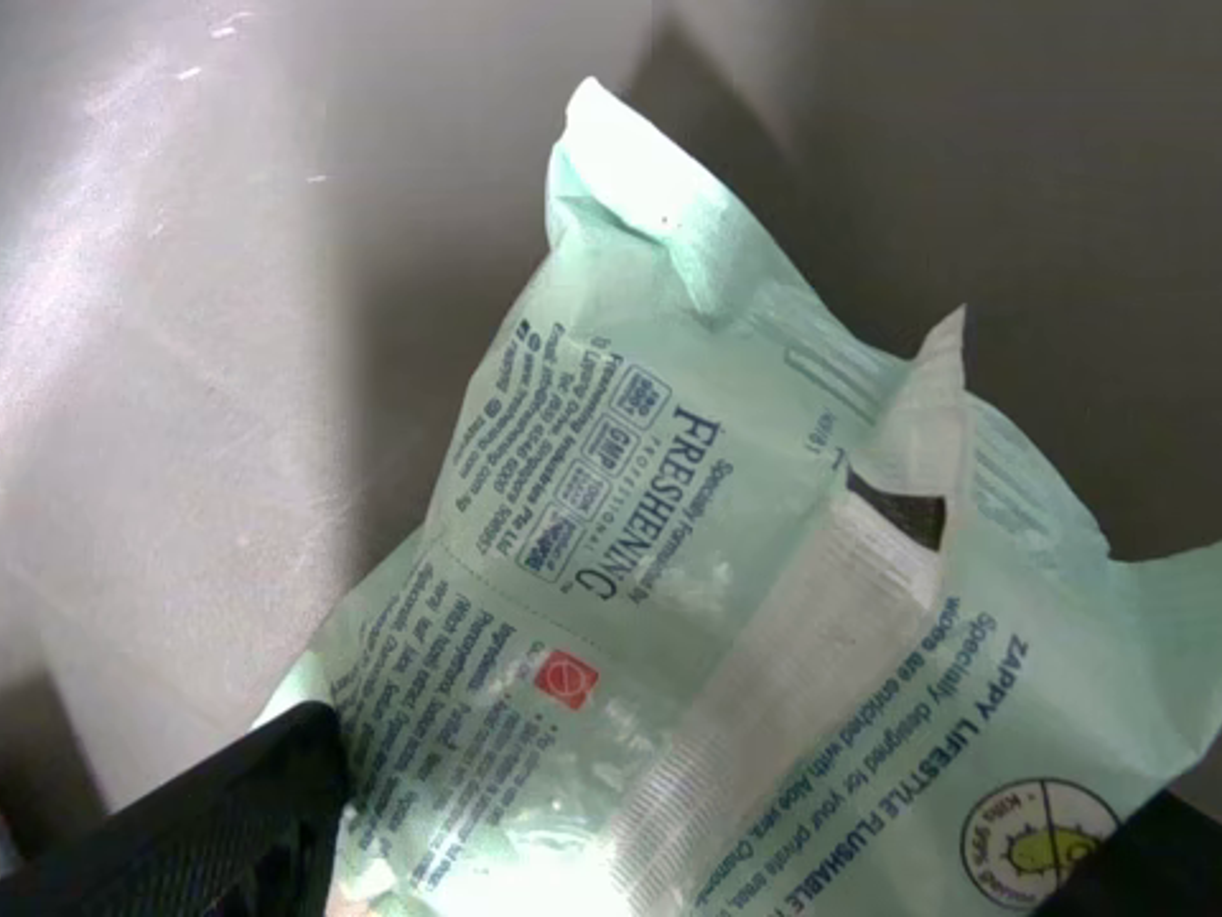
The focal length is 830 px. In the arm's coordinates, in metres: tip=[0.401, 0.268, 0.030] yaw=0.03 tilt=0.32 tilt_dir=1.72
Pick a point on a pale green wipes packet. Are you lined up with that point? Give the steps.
Pale green wipes packet: at (757, 666)
Where the gripper would land: (650, 752)
Error right in the image ≈ 0.011 m
Error up in the image ≈ 0.017 m
Image right, in the arm's axes = (cos(yaw), sin(yaw)) = (cos(0.03), sin(0.03)) = (1.000, 0.030)
Image up, in the arm's axes = (-sin(yaw), cos(yaw)) = (-0.030, 1.000)
Move = error right × image right + error up × image up = 0.011 × (1.000, 0.030) + 0.017 × (-0.030, 1.000) = (0.010, 0.017) m
New position = tip + move = (0.401, 0.268) + (0.010, 0.017) = (0.411, 0.285) m
Length of the move = √(0.010² + 0.017²) = 0.01972 m
Lined up (within 0.02 m)? 0.01972 < 0.02, so yes
